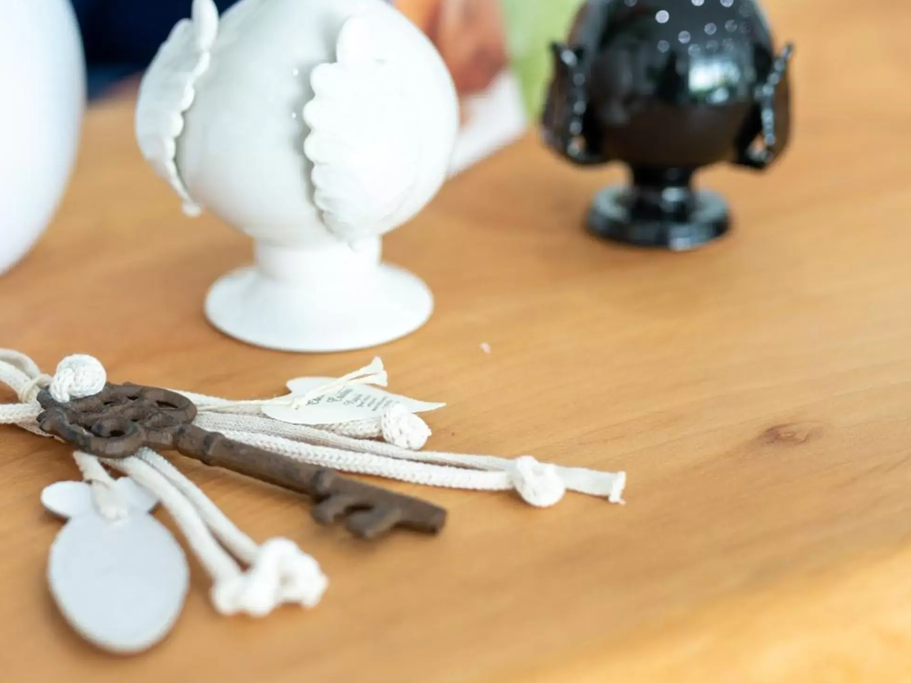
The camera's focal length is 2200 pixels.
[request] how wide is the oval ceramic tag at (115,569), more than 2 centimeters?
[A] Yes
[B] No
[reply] A
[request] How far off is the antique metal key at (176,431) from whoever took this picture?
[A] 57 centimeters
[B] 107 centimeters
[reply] A
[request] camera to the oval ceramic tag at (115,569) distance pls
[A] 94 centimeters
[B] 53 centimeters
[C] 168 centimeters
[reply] B
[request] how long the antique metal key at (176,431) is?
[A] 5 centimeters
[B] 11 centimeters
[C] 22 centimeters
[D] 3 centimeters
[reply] B
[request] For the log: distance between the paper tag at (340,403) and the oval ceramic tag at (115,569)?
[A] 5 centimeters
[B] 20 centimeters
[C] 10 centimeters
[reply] C
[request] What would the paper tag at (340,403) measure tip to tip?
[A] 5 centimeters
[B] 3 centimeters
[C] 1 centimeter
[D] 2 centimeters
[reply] A
